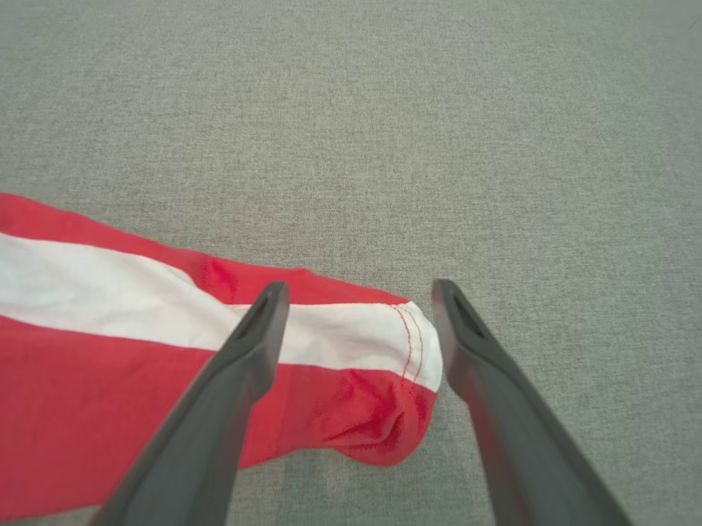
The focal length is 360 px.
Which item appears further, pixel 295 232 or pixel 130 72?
pixel 130 72

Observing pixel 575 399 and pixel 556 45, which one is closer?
pixel 575 399

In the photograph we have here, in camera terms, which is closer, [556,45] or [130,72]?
[130,72]

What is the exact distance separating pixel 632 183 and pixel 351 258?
0.580ft

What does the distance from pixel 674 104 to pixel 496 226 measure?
0.585 feet

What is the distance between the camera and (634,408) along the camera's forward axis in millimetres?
172

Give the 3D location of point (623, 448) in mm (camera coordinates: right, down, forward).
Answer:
(128, 87, 166)

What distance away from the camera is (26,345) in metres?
0.119

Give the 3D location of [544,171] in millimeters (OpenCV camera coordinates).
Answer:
(114, -54, 213)

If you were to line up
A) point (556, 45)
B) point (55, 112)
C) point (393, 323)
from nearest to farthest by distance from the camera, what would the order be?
point (393, 323) < point (55, 112) < point (556, 45)

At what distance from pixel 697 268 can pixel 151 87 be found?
341 mm

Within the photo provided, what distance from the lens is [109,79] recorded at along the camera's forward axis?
0.736 ft

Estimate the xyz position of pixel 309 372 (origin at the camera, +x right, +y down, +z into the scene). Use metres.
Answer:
(-0.017, 0.046, 0.150)

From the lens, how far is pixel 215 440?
63 millimetres

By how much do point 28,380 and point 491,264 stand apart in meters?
0.199

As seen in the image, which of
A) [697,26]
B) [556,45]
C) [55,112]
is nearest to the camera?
[55,112]

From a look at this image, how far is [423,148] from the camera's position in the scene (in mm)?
213

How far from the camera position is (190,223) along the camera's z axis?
0.188 meters

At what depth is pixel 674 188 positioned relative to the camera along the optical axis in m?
0.216

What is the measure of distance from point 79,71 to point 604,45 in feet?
1.218

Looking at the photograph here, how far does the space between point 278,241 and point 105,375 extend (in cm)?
9.5

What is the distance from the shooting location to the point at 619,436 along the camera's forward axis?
167mm

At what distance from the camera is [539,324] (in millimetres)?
181
